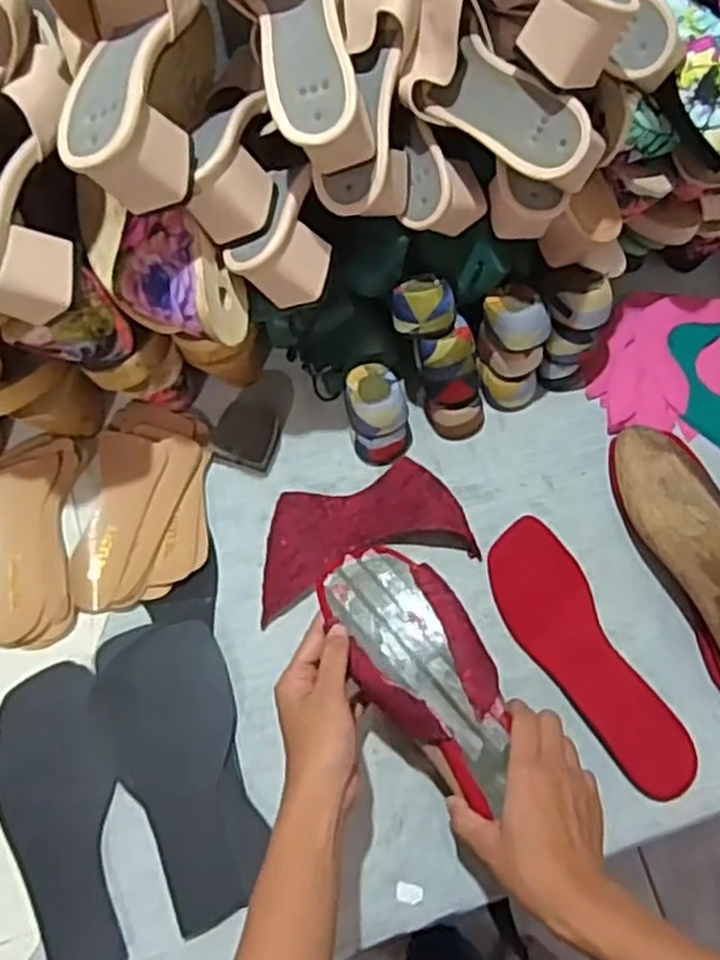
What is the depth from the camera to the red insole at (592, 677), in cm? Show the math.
Opposite edges: (505, 531), (677, 799)
Physical span across the line of sight ≈ 25.9 cm
Span in pixels = √((677 - 505)² + (799 - 531)²) = 318 px
Focal length ≈ 790 px
Depth = focal length · physical span / span in pixels = 790 · 25.9 / 318 = 64.3 cm
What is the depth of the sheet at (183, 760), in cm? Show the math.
Opposite edges: (145, 625), (221, 923)
Physical span across the line of sight ≈ 23.7 cm
Span in pixels = √((221 - 145)² + (923 - 625)²) = 308 px
Depth = focal length · physical span / span in pixels = 790 · 23.7 / 308 = 60.8 cm
